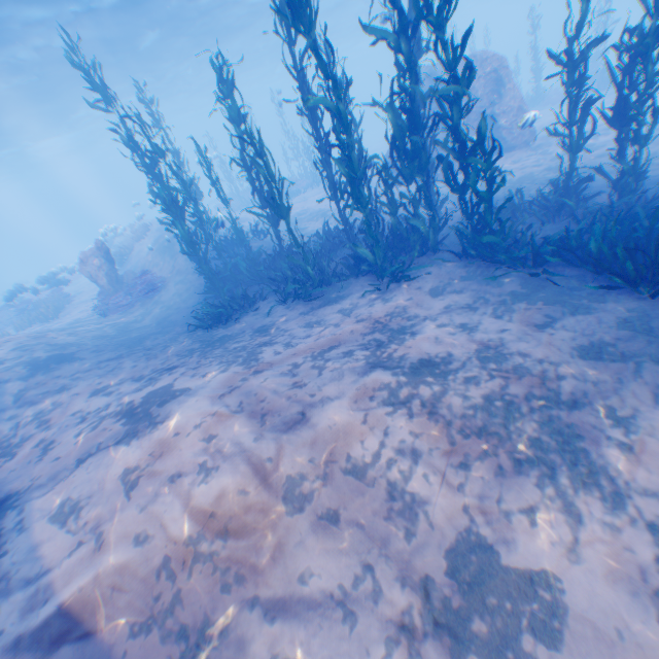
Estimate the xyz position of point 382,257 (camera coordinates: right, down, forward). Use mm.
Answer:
(1438, -1941, 8938)

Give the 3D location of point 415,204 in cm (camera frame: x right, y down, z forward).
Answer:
(216, -314, 827)

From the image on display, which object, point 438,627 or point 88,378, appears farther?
point 88,378

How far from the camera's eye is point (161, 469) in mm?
4348

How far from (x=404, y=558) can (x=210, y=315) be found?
8204mm

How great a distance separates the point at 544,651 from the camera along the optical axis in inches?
118

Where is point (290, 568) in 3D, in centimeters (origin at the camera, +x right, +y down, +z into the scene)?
(-42, 263, 362)

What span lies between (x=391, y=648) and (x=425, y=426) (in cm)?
228

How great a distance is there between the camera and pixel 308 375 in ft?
18.0

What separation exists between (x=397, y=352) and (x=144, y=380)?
513 centimetres

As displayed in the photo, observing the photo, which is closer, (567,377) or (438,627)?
(438,627)

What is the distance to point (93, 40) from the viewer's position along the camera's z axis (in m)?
20.4

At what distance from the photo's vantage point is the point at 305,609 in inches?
135

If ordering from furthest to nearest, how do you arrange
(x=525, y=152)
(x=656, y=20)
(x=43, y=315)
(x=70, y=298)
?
(x=70, y=298)
(x=43, y=315)
(x=525, y=152)
(x=656, y=20)

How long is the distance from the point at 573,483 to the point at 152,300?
14.9m

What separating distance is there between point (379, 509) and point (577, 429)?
2619 mm

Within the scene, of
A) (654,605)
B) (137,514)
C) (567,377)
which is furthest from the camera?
(567,377)

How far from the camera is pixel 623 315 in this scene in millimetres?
5250

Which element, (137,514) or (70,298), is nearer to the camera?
(137,514)

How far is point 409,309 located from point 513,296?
79.9 inches

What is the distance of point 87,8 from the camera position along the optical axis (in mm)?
17125

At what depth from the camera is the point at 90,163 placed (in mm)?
64375

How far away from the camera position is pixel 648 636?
290 cm
